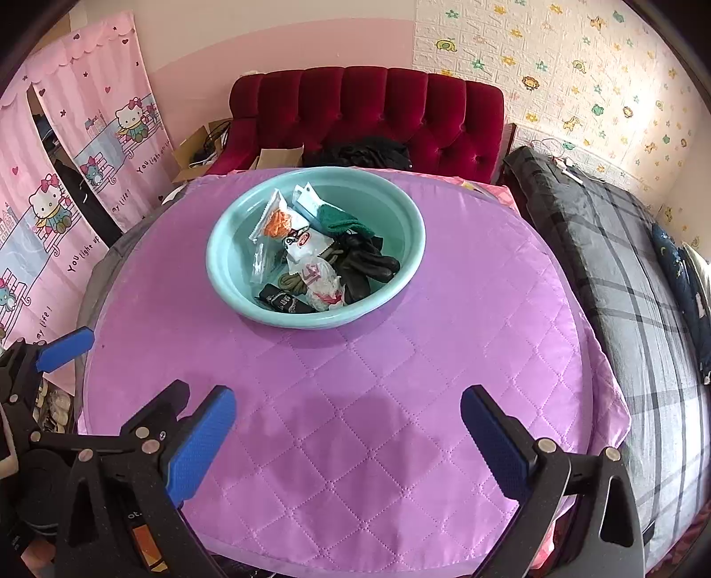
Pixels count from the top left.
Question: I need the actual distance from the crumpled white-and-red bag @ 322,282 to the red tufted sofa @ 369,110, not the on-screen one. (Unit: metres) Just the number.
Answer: 1.003

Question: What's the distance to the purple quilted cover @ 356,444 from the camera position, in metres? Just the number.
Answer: 0.275

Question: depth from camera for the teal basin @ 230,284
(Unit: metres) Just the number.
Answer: 0.291

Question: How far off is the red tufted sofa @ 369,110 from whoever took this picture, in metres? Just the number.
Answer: 0.926

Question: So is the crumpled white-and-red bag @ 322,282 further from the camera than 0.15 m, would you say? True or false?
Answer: true

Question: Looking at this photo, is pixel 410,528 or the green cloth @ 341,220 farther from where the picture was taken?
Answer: green cloth @ 341,220

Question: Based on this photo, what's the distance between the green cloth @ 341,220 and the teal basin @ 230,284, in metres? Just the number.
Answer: 0.163

